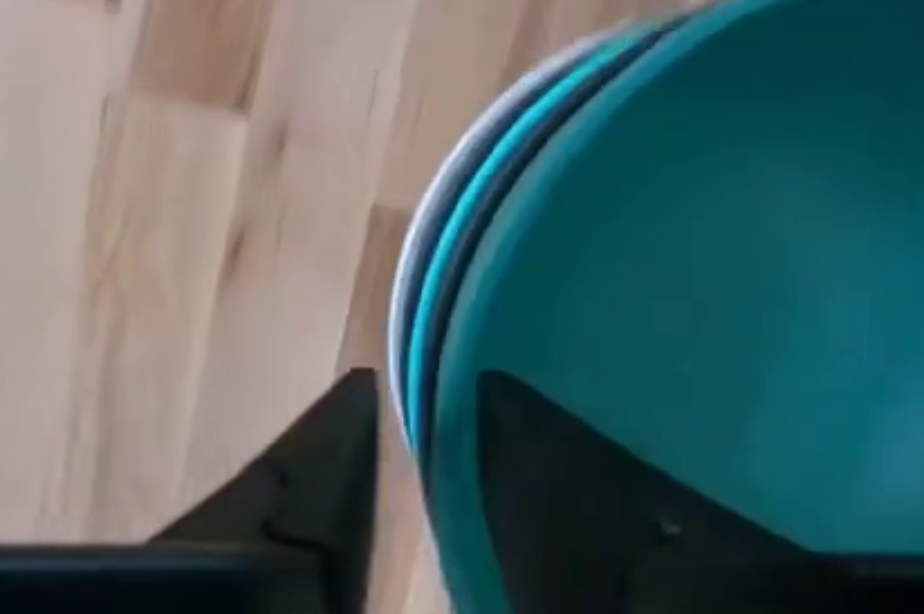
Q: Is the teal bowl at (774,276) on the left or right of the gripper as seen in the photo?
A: I'd say right.
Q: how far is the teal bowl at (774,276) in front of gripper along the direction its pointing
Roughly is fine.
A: The teal bowl at (774,276) is 0.03 meters ahead.
